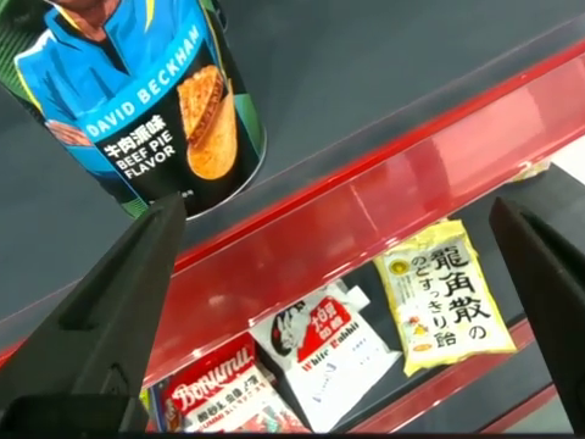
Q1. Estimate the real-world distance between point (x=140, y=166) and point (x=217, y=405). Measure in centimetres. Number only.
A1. 43.9

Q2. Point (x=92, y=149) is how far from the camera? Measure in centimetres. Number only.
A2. 12.6

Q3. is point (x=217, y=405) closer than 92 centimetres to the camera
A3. yes

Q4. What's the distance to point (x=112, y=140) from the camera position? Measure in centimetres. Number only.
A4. 12.2

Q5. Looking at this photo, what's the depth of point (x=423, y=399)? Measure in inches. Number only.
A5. 19.3

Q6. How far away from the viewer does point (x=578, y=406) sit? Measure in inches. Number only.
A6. 3.3

